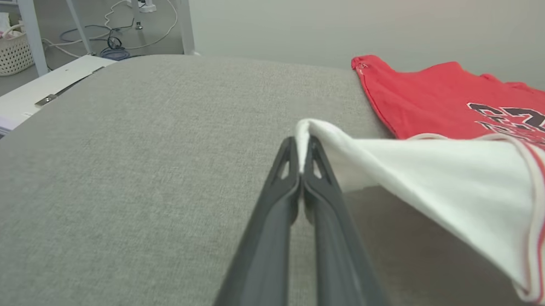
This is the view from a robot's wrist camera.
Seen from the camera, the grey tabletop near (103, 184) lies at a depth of 21 cm.
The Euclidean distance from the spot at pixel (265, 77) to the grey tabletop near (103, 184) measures 22 cm.
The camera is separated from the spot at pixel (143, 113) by 28 cm.
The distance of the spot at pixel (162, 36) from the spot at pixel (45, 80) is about 80 cm.
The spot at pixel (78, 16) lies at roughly 104 cm from the camera.
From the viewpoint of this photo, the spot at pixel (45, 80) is 67 cm away.
